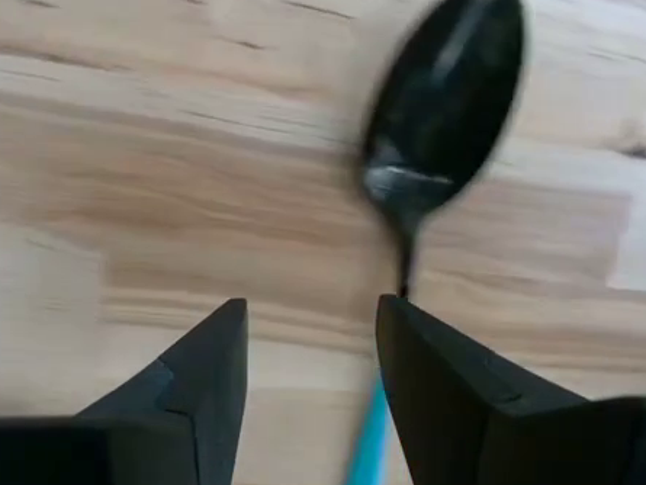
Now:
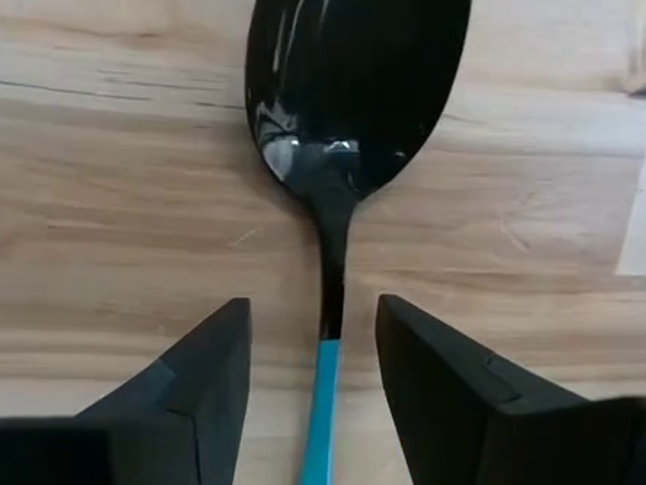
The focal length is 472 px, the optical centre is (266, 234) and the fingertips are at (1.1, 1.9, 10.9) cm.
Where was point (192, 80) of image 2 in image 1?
[320, 122]
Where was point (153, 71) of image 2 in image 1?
[294, 114]
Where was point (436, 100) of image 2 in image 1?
[485, 146]
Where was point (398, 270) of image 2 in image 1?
[447, 270]
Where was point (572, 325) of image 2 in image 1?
[572, 323]
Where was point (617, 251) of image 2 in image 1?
[609, 269]
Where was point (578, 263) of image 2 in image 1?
[579, 275]
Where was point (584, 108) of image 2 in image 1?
[589, 160]
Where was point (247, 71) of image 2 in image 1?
[367, 118]
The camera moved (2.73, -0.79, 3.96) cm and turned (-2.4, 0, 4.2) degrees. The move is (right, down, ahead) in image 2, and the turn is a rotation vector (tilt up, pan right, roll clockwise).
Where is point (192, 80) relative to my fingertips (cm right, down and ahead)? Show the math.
Same point in image 1: (320, 122)
Lens distortion: small
Corrected for the turn = (320, 122) rotated by (2.4, 0, -4.2) degrees = (311, 97)
Parallax in x = 311 - 192 = 119 px
Pixels from centre = 311 - 266 = 45 px
Depth = (focal length × move right - pixels from centre × move ahead) / parallax = (472 × 2.73 - 45 × 3.96) / 119 = (1288.56 - 178.2) / 119 = 1110.36 / 119 = 9.3 cm
Right of the camera = (x - centre x) × depth / focal length = (192 - 266) × 9.3 / 472 = -1.5 cm
Down from the camera = (y - centre y) × depth / focal length = (80 - 234) × 9.3 / 472 = -3.0 cm
From the fingertips = (right, down, depth) - fingertips = (-1.5, -3.0, 9.3) - (1.1, 1.9, 10.9) = (-2.6, -4.9, -1.6) cm
Is that point where the fingertips would close? no
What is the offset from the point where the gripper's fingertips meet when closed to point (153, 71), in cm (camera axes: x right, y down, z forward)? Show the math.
Same point in image 1: (294, 114)
Lens distortion: small
Corrected for the turn = (294, 114) rotated by (2.4, 0, -4.2) degrees = (285, 91)
Parallax in x = 285 - 153 = 132 px
Pixels from centre = 285 - 266 = 19 px
Depth = (focal length × move right - pixels from centre × move ahead) / parallax = (472 × 2.73 - 19 × 3.96) / 132 = (1288.56 - 75.24) / 132 = 1213.32 / 132 = 9.2 cm
Right of the camera = (x - centre x) × depth / focal length = (153 - 266) × 9.2 / 472 = -2.2 cm
Down from the camera = (y - centre y) × depth / focal length = (71 - 234) × 9.2 / 472 = -3.2 cm
From the fingertips = (right, down, depth) - fingertips = (-2.2, -3.2, 9.2) - (1.1, 1.9, 10.9) = (-3.3, -5.1, -1.7) cm
Is that point where the fingertips would close? no
